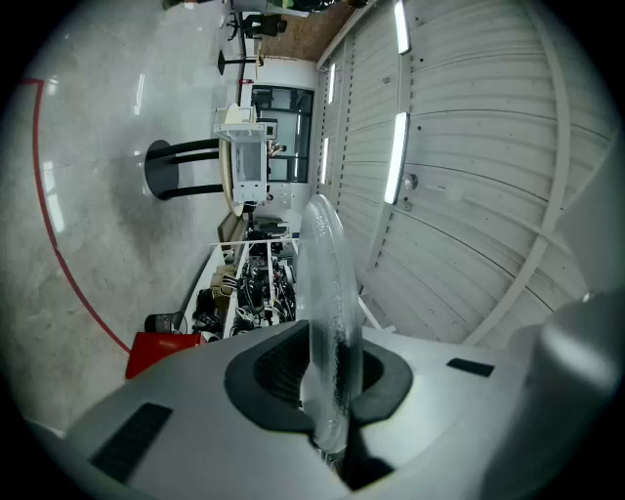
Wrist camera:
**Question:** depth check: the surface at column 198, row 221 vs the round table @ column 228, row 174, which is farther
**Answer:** the surface at column 198, row 221

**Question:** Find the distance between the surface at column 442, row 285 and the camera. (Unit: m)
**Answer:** ~1.613 meters

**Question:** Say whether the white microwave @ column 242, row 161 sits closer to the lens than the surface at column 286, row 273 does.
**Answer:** yes

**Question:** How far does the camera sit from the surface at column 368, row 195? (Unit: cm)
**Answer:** ~302.3 centimeters

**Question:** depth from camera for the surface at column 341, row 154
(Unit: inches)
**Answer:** ~148.7 inches

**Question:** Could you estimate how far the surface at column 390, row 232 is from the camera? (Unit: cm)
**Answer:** ~255.2 centimeters

